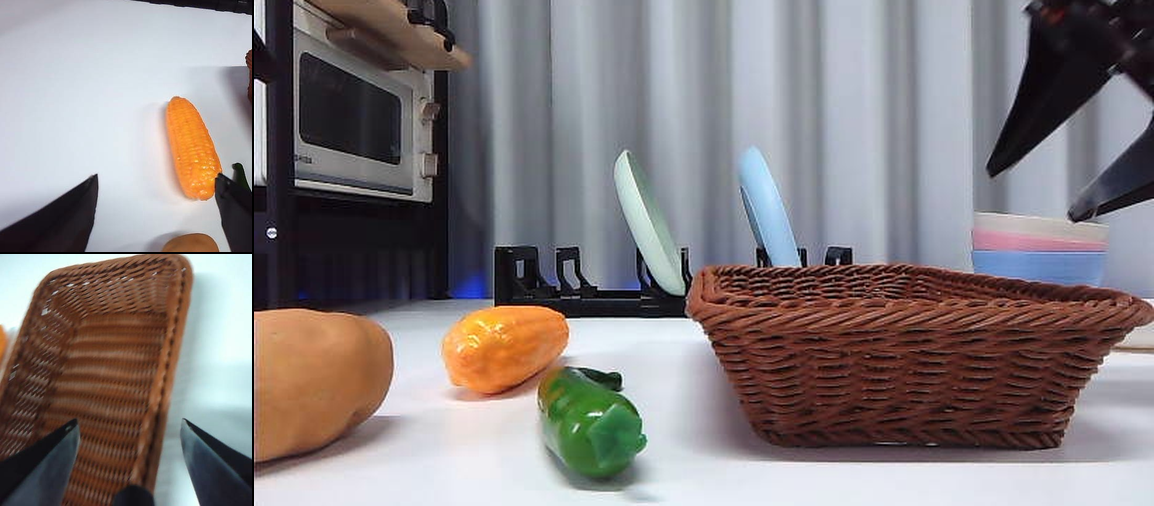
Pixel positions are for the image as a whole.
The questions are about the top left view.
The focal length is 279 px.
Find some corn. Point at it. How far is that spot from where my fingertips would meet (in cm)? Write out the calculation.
Where the fingertips would meet: at (157, 183), depth ≈ 13.3 cm
Corn: at (193, 146), depth ≈ 30.5 cm
Ahead = object depth − fingertip depth = 30.5 − 13.3 = 17.2 cm
Right of the fingertips ≈ 3.9 cm
Down from the fingertips ≈ -0.6 cm
Total distance = √(ahead² + right² + down²) = √(17.2² + 3.9² + (-0.6)²) = 17.6 cm
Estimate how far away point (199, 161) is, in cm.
29.3
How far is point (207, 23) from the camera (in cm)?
53.5
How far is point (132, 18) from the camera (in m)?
0.48
